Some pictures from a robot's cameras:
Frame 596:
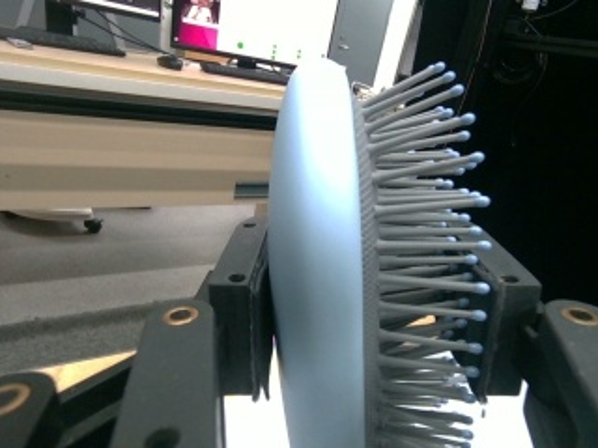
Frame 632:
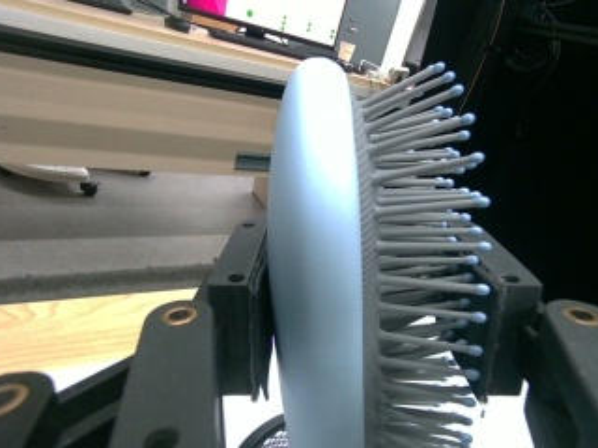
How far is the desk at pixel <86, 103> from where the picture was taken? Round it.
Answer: 1.1 m
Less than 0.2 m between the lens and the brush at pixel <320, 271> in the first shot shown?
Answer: Yep
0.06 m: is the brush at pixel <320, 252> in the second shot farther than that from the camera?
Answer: Yep
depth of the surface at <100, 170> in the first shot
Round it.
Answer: 1.2 m
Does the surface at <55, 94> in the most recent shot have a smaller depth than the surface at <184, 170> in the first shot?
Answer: Yep
